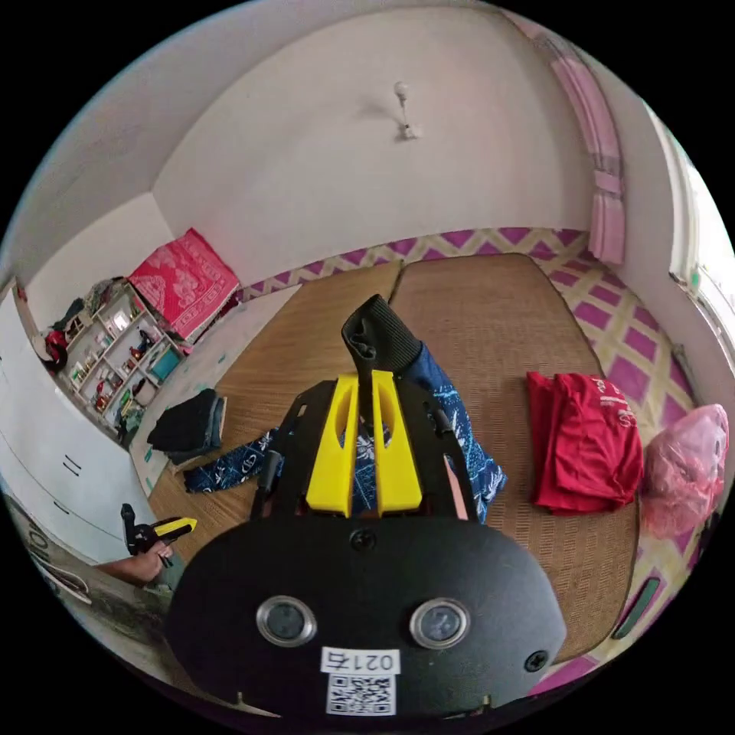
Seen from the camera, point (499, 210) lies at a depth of 100.8 centimeters.
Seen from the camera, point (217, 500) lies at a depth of 57.1 centimeters.
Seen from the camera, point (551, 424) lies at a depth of 40.5 centimeters.
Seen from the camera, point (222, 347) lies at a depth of 154.9 centimeters.
